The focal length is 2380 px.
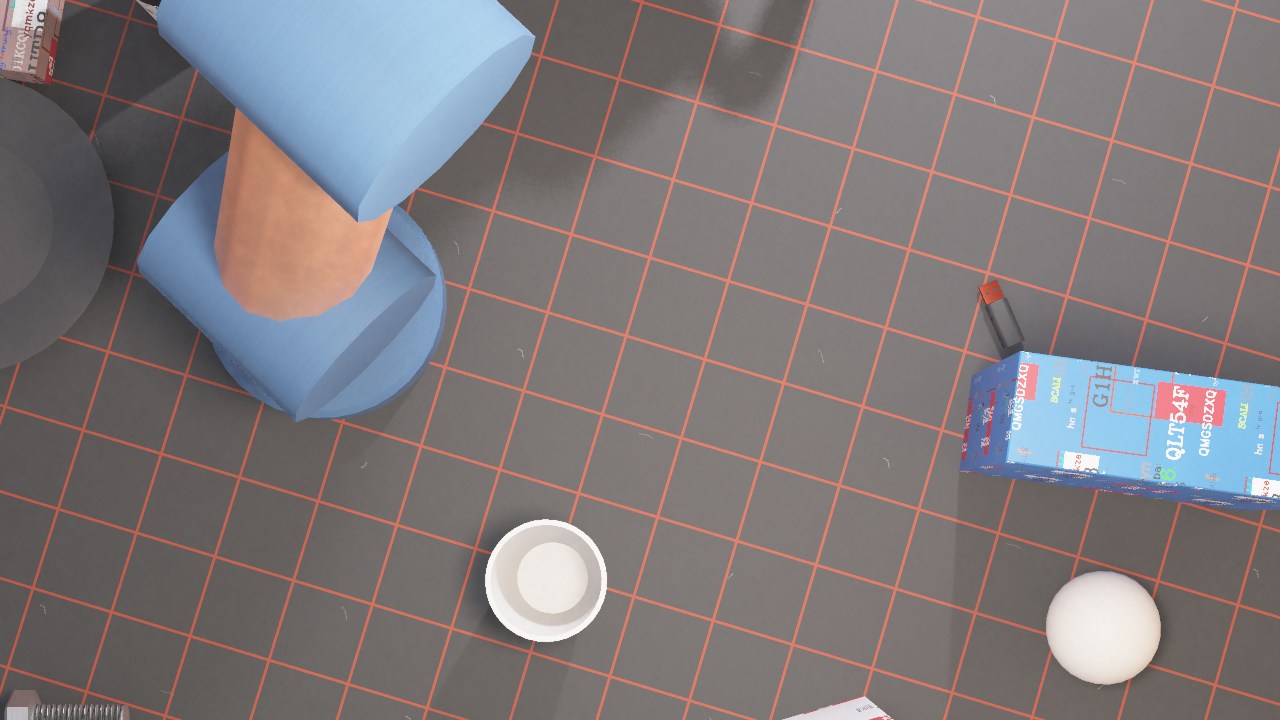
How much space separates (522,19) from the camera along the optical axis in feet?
4.826

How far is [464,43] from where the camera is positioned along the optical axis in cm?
97.3

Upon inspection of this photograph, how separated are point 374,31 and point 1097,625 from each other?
62.3cm

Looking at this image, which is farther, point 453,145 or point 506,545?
point 506,545

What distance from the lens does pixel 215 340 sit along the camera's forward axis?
127.9 cm

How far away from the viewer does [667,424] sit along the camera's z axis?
1452 mm

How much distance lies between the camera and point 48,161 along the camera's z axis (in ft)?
4.785

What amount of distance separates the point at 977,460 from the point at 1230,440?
166mm

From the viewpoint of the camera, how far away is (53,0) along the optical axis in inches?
57.07

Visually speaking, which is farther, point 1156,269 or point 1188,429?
point 1156,269

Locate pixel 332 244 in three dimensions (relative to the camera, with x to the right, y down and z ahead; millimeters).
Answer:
(-147, -55, 1142)

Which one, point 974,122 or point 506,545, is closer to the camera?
point 506,545

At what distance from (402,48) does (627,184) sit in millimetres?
506

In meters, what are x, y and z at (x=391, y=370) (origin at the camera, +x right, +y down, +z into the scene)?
(-0.148, 0.006, 1.421)

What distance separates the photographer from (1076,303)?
4.773 ft

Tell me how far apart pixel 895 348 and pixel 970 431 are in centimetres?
7.3

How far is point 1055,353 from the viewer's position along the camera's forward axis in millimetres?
1453
